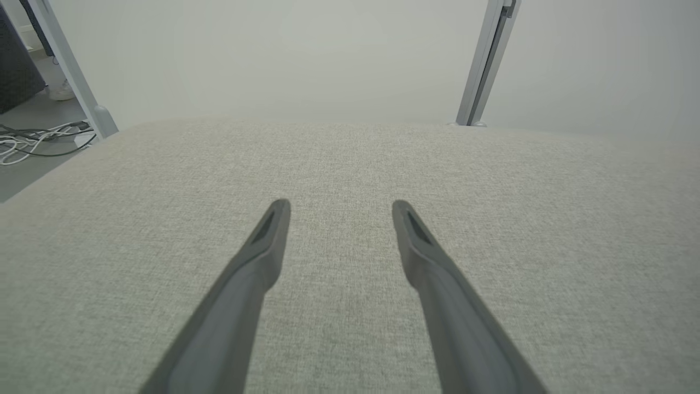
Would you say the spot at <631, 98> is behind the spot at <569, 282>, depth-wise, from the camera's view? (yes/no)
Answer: yes
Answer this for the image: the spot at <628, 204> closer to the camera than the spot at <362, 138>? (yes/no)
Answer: yes
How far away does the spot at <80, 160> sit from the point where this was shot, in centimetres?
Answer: Estimated at 30.7 cm.
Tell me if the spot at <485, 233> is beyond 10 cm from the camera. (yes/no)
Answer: yes
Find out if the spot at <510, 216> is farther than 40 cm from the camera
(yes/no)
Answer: no
